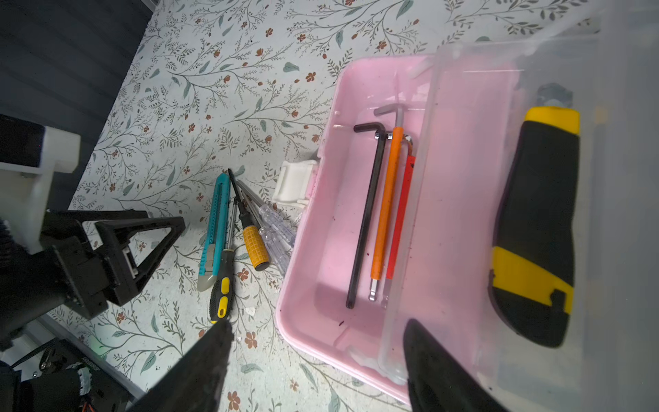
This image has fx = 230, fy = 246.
Q1. Relative to where the hand is now, is the teal utility knife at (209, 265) left or right?
A: left
B: right
A1. A

Q2. Along the line the hand is pointing, how far ahead of the fingertips does the teal utility knife lie?
A: 51cm
B: 86cm
C: 31cm
D: 18cm
A2. D

